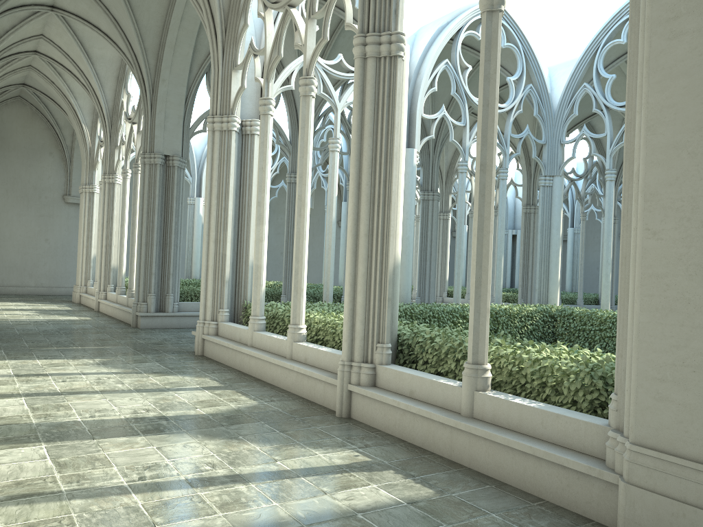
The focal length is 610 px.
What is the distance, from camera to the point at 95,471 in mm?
4456

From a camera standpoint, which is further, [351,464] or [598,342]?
[598,342]

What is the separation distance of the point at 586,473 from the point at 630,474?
1.24 ft

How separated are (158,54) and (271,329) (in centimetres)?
782

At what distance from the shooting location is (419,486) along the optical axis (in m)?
4.44

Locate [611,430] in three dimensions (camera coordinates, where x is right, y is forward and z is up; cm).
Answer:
(170, 397, -109)

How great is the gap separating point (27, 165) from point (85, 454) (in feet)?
74.6

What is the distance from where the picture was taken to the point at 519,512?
403cm

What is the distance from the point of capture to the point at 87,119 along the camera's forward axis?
67.7ft

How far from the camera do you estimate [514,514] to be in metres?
3.99

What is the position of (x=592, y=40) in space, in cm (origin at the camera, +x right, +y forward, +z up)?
(554, 1402, 515)

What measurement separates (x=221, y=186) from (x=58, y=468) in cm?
643

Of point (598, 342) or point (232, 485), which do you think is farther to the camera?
point (598, 342)

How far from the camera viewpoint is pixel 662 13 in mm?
3640

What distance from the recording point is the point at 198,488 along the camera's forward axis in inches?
166

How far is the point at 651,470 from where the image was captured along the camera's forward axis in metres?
3.53

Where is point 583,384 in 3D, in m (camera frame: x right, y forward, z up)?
(1.82, 4.77, -0.95)

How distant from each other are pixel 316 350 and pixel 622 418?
13.4 ft

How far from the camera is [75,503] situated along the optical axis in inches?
152

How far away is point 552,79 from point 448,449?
44.6 feet

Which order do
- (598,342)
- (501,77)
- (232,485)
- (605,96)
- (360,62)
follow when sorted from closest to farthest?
1. (232,485)
2. (360,62)
3. (598,342)
4. (605,96)
5. (501,77)

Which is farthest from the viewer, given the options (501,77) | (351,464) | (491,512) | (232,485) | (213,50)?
(501,77)

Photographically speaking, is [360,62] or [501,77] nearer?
[360,62]
